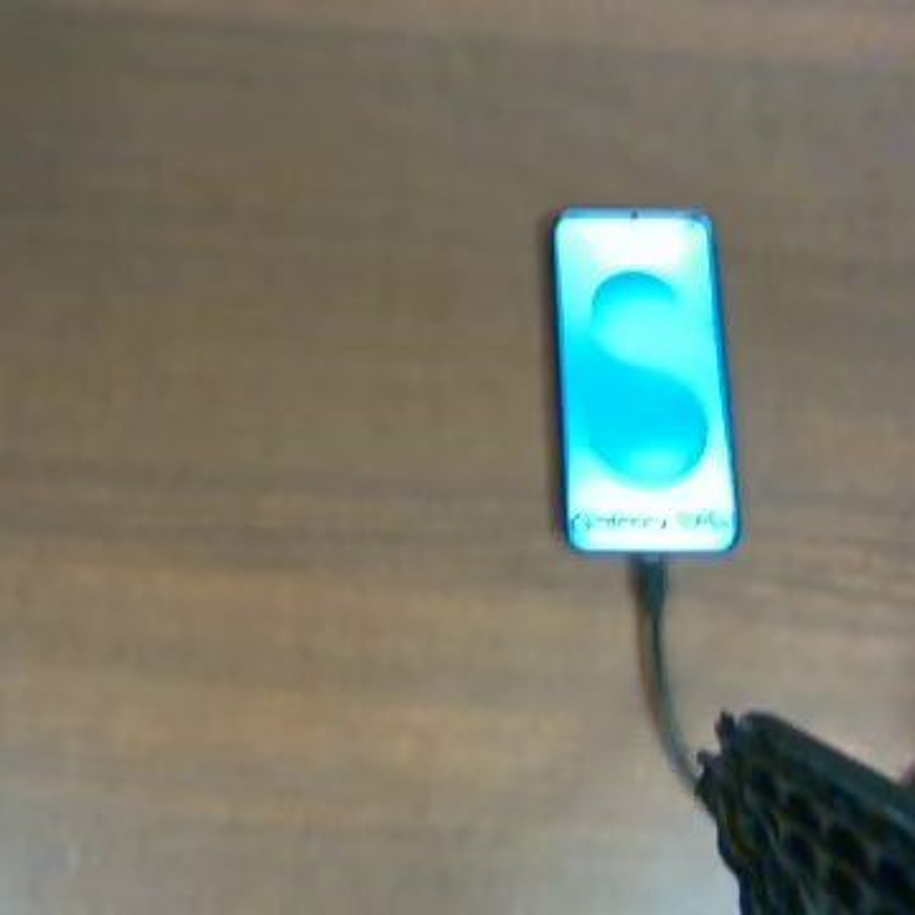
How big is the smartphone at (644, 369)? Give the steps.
True size ≈ 15.9 cm
Endpoints: (637, 209), (653, 551)
Apparent size = √((653 - 637)² + (551 - 209)²) = 342 px
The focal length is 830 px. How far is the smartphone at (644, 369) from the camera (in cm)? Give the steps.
Depth = focal length · true size / apparent size = 830 · 15.9 / 342 = 38.6 cm
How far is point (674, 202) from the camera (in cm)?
39.7
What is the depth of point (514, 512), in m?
0.365
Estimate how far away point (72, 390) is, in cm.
37.2
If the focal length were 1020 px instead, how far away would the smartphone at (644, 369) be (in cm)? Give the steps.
Depth = focal length · true size / apparent size = 1020 · 15.9 / 342 = 47.4 cm
